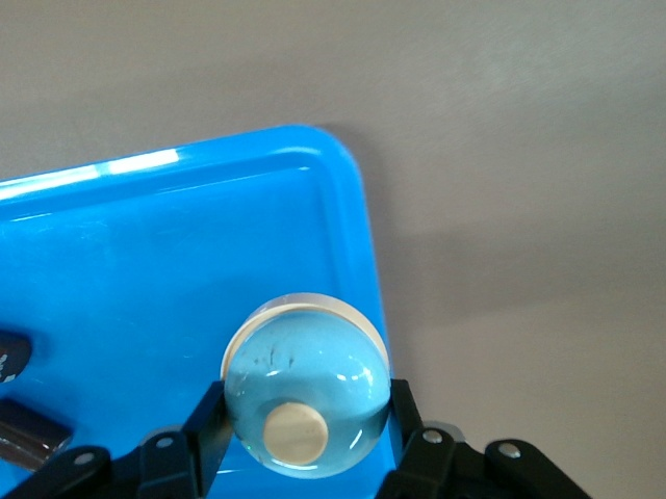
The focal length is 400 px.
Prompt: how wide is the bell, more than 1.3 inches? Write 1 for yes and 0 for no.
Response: 1

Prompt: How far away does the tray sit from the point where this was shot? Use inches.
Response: 10.5

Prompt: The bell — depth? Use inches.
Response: 4.7

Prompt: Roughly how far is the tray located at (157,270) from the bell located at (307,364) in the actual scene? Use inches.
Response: 7.3

